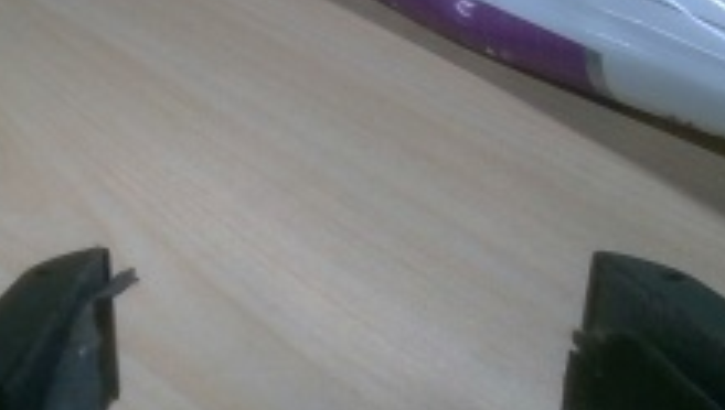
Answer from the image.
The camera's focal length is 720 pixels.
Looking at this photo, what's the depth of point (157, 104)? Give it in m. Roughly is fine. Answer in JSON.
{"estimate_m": 0.18}
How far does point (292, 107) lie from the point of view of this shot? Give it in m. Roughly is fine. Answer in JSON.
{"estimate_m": 0.18}
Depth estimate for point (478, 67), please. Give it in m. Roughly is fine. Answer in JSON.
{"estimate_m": 0.18}
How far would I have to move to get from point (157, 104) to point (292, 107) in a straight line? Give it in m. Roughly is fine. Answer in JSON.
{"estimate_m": 0.03}
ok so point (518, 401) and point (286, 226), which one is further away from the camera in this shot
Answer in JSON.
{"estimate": "point (286, 226)"}
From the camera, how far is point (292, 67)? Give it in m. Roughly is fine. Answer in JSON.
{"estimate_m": 0.18}
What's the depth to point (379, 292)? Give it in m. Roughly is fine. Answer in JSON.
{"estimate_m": 0.15}
